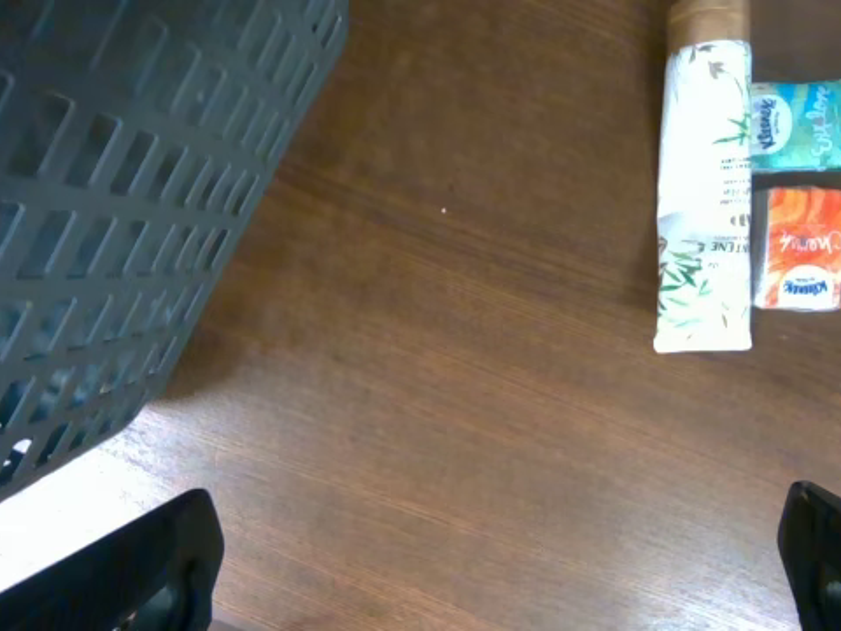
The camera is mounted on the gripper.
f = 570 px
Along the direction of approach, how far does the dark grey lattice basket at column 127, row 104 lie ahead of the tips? approximately 14.1 cm
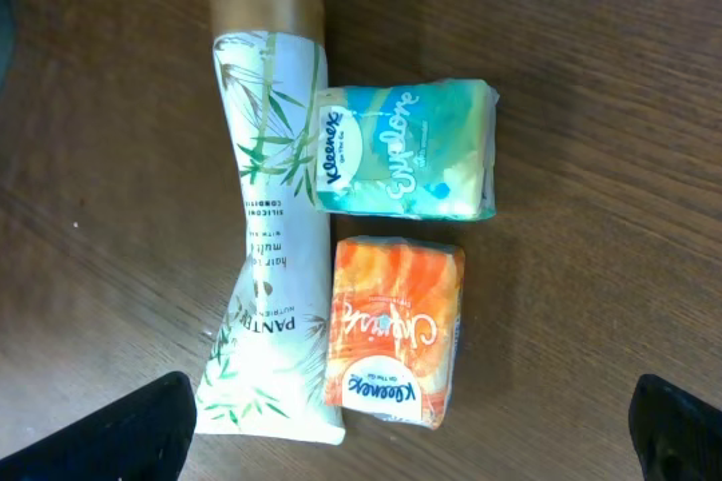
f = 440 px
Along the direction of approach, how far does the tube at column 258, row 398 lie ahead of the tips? approximately 7.2 cm
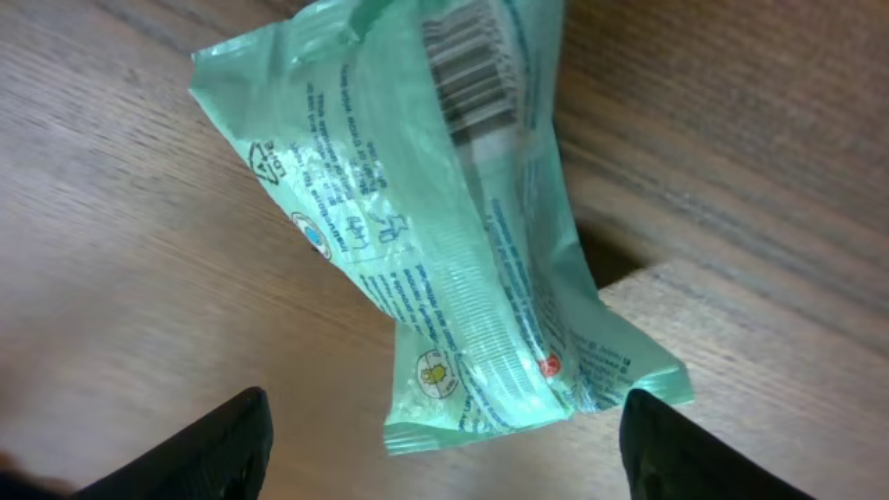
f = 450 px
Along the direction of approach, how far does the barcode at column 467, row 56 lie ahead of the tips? approximately 0.5 cm
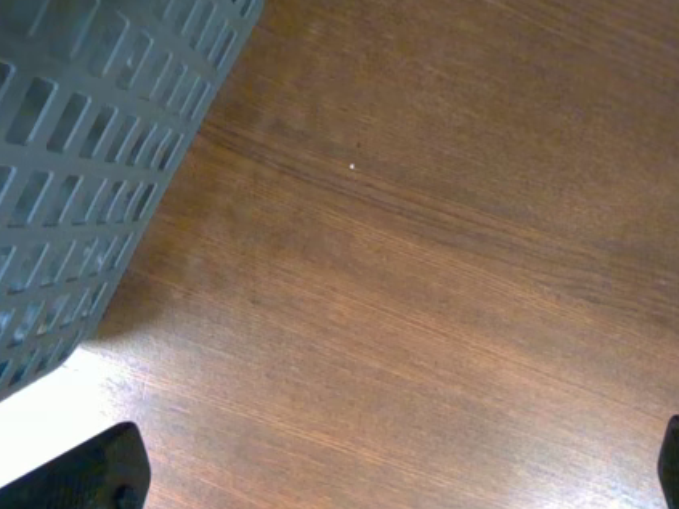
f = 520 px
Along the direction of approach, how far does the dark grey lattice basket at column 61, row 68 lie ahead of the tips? approximately 14.1 cm
